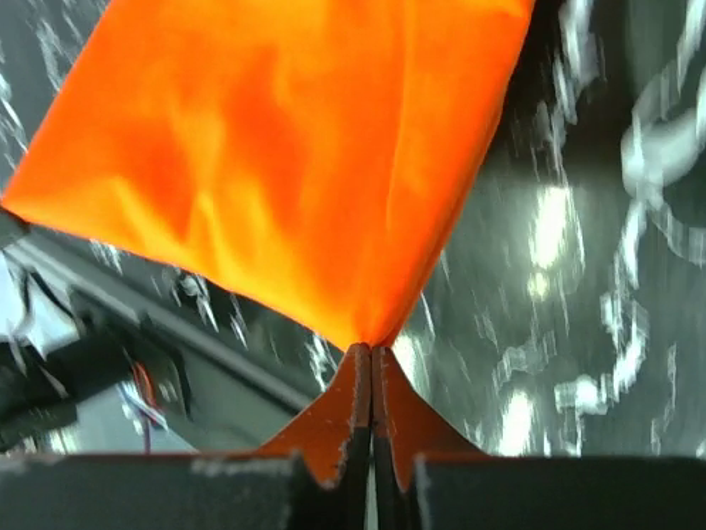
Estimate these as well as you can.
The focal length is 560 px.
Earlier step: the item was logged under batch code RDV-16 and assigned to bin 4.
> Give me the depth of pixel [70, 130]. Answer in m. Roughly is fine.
0.25 m.
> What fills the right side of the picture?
A dark, marble-patterned surface
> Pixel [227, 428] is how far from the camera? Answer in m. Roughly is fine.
0.47 m.
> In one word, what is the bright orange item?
Cloth
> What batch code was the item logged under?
The item was logged under batch code RDV-16.
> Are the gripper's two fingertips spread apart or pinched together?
Pinched together
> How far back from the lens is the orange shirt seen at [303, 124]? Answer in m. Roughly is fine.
0.21 m.
